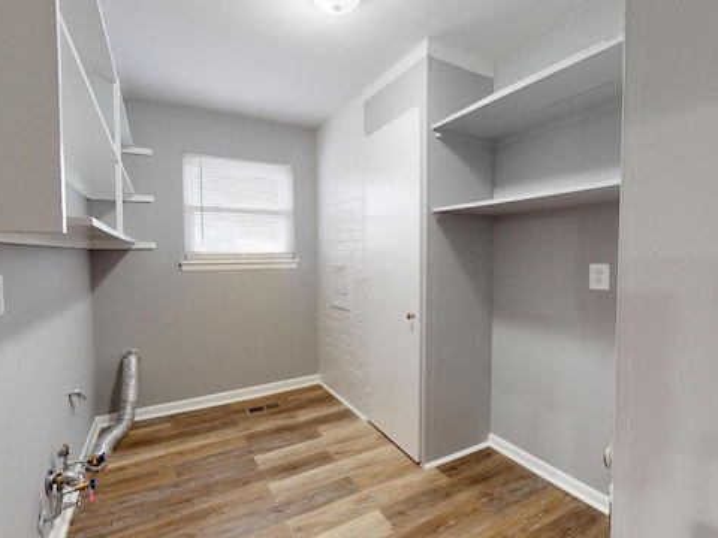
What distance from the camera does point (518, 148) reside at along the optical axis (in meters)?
2.10

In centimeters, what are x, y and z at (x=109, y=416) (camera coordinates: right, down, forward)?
(-190, 112, 257)

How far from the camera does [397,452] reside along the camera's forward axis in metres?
2.25

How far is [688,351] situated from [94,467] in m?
2.00

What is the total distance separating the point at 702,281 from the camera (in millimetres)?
514

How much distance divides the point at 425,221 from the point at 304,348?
1911mm

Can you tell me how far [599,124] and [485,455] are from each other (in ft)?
6.55

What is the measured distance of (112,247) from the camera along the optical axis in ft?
7.73

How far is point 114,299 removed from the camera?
2.58m

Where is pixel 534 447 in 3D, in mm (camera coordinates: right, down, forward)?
(1039, 1062, 2081)

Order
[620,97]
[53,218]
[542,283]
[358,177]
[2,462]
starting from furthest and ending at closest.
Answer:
[358,177] → [542,283] → [620,97] → [2,462] → [53,218]

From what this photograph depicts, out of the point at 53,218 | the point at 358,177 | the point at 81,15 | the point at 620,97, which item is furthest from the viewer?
the point at 358,177

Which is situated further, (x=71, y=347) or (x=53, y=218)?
(x=71, y=347)

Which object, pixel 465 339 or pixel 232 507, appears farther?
pixel 465 339

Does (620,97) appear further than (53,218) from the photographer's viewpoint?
Yes

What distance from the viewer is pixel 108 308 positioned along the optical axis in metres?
2.57

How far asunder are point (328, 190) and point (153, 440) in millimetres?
2357

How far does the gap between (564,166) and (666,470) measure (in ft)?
5.52

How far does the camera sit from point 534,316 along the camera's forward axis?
2043 millimetres

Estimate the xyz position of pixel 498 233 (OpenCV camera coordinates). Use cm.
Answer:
(88, -22, 222)

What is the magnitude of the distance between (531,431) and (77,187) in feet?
10.2

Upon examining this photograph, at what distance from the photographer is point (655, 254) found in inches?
21.8

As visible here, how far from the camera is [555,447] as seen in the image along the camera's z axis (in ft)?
6.47
